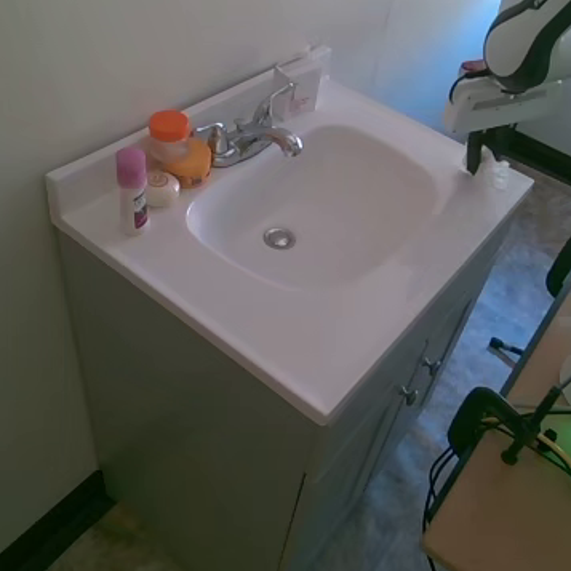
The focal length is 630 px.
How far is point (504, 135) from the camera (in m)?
1.019
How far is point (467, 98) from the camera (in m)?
0.921
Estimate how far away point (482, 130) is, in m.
0.989
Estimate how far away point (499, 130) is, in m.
1.025
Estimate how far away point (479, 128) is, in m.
0.975
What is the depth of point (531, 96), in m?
0.979
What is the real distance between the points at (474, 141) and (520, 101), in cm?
9.1
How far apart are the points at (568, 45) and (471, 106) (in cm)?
18.7
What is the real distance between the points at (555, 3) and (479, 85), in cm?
22.0
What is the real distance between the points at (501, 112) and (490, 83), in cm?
5.9
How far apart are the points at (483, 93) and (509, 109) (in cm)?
7.1
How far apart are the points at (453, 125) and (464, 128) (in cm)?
2.4
